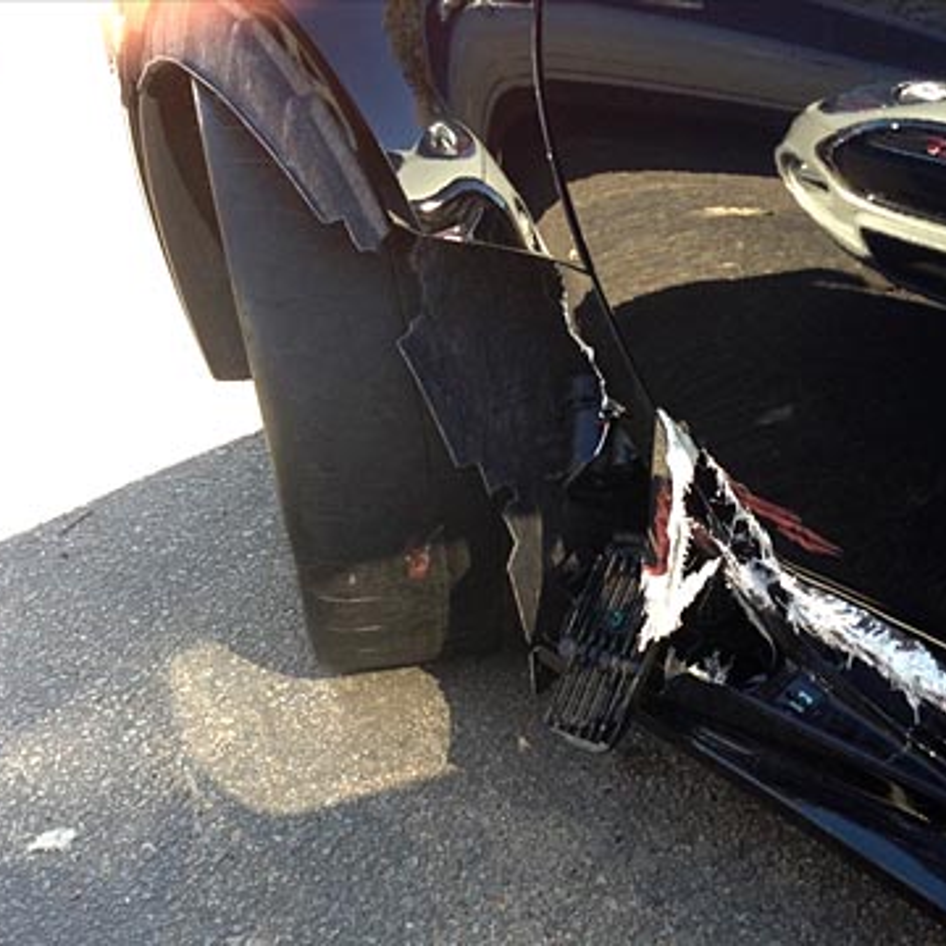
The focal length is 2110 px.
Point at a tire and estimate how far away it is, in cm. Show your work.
Location: (353, 429)
Edge pixels: (206, 93), (437, 655)
Span in pixels = √((437 − 206)² + (655 − 93)²) = 608 px
True span ≈ 52.0 cm
Distance from the camera = focal length × true span / span in pixels = 2110 × 52.0 / 608 = 180.5 cm
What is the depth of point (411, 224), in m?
1.634
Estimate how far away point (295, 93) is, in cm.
161.3
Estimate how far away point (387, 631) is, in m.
1.913
